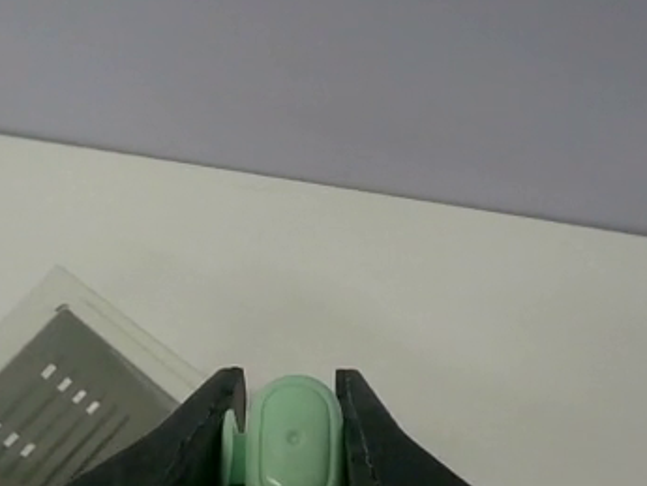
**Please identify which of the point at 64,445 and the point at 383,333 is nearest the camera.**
the point at 64,445

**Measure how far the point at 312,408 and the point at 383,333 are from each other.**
roughly 10.5 in

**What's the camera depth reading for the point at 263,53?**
roughly 14.6 in

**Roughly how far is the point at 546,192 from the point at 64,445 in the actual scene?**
roughly 10.6 in

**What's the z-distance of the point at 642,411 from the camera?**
roughly 13.4 in

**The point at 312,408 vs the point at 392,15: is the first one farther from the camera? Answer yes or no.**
no

